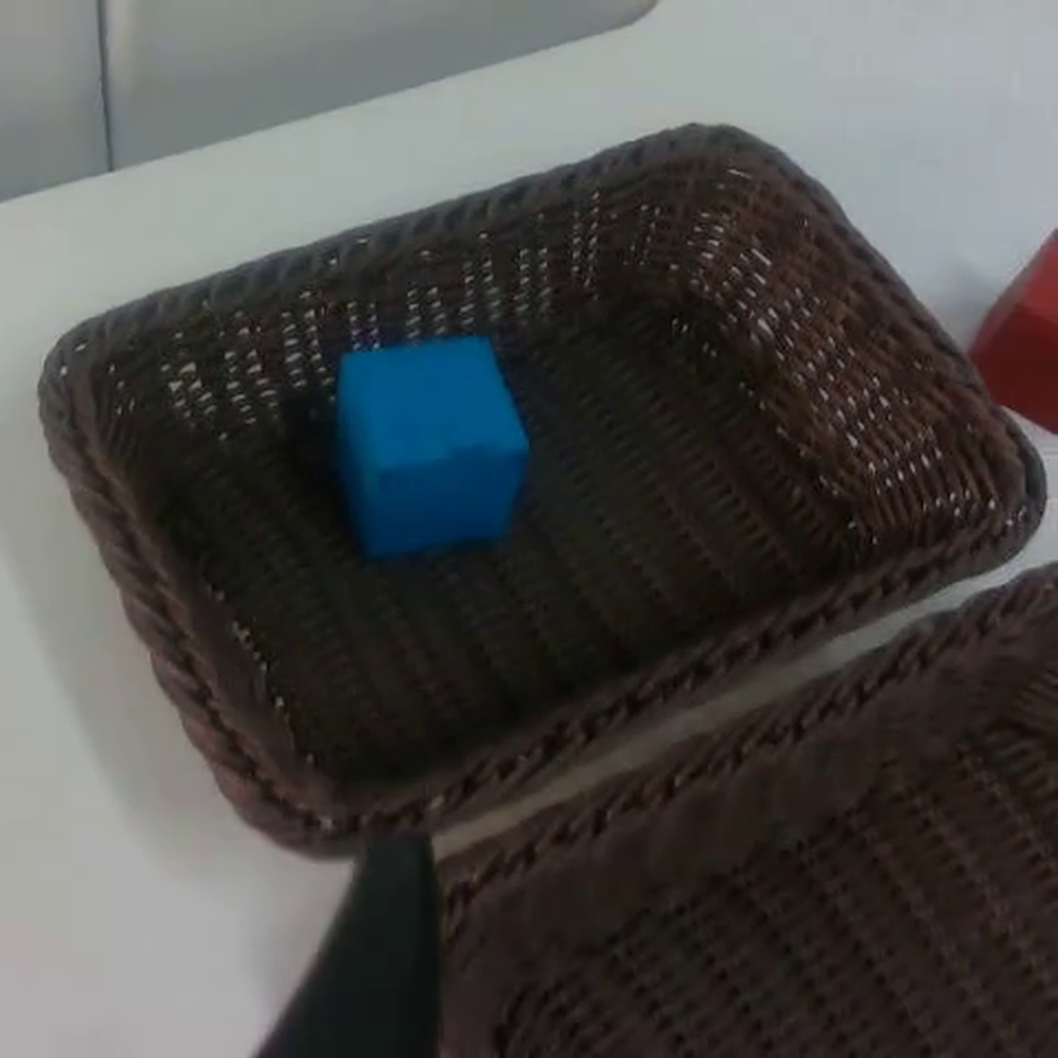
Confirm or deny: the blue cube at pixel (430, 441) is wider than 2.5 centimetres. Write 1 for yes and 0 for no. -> 1
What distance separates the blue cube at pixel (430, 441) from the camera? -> 41.9 centimetres.
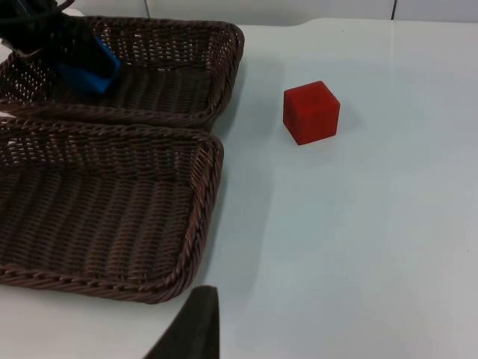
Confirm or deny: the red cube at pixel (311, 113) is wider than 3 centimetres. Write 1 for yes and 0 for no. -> 1
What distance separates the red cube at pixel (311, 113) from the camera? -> 50.9 centimetres.
